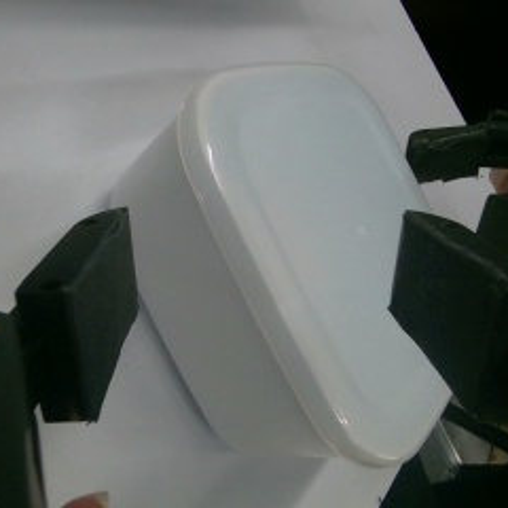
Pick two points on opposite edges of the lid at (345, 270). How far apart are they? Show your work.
Actual size: about 13.4 cm
Edges: (244, 68), (427, 433)
Size in pixels = sqrt((427 - 244)^2 + (433 - 68)^2) = 408 px
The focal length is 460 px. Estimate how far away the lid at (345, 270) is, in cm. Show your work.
Distance from the camera = focal length * actual size / size in pixels = 460 * 13.4 / 408 = 15.1 cm
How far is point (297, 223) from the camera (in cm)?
14.1
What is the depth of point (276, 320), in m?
0.128
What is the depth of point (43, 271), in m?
0.081
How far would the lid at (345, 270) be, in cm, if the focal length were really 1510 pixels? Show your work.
Distance from the camera = focal length * actual size / size in pixels = 1510 * 13.4 / 408 = 49.6 cm
